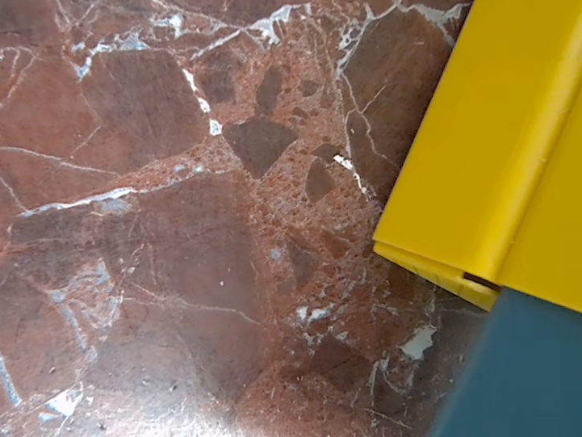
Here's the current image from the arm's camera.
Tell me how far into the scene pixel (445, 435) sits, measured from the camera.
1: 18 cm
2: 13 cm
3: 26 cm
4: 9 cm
1: 18 cm
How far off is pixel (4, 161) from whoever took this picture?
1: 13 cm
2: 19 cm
2: 19 cm
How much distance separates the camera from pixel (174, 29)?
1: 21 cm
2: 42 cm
1: 21 cm
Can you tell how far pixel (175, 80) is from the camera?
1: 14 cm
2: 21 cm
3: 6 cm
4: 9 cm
2: 21 cm
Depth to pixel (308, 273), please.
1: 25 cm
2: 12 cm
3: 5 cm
1: 25 cm
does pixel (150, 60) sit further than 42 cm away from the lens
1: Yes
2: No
2: No
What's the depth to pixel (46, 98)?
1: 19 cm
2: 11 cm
1: 19 cm
